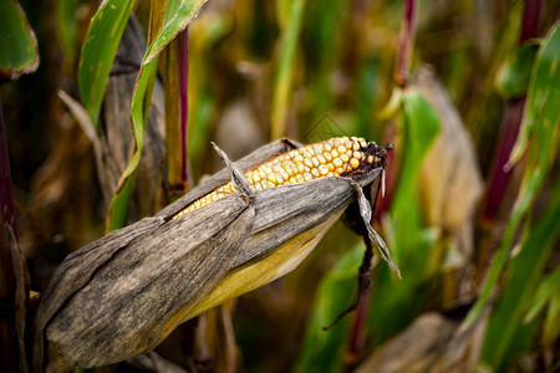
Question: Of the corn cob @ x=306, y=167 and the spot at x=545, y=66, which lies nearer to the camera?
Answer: The corn cob @ x=306, y=167.

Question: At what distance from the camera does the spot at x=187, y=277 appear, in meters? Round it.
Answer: 0.42 m.

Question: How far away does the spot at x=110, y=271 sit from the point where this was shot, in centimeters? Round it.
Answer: 42 cm.

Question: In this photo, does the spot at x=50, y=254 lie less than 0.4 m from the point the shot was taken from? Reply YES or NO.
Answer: NO.

